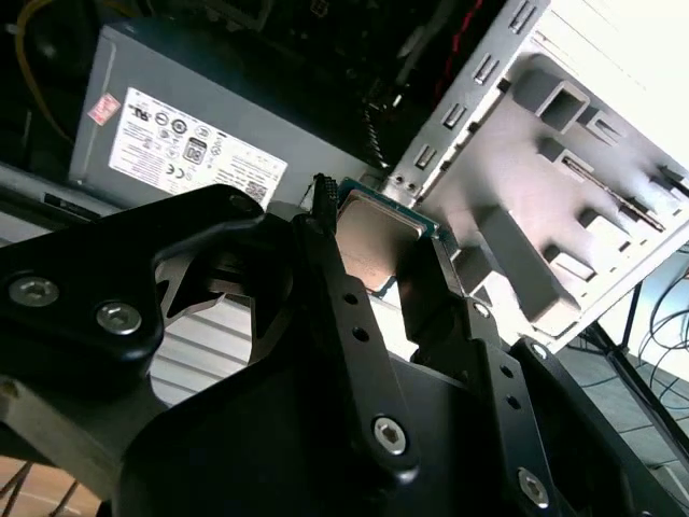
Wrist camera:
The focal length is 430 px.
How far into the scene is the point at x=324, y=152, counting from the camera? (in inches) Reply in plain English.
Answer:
From the lens, the point at x=324, y=152 is about 8.2 inches away.
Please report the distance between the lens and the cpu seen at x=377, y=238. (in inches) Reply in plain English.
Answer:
From where the picture was taken, the cpu seen at x=377, y=238 is about 5.9 inches away.
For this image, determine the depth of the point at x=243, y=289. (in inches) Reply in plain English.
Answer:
From where the picture was taken, the point at x=243, y=289 is about 4.4 inches away.
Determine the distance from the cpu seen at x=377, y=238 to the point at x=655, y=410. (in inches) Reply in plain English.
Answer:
In the real scene, the cpu seen at x=377, y=238 and the point at x=655, y=410 are separated by 51.8 inches, point to point.
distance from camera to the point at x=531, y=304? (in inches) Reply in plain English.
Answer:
In this image, the depth of the point at x=531, y=304 is roughly 11.8 inches.
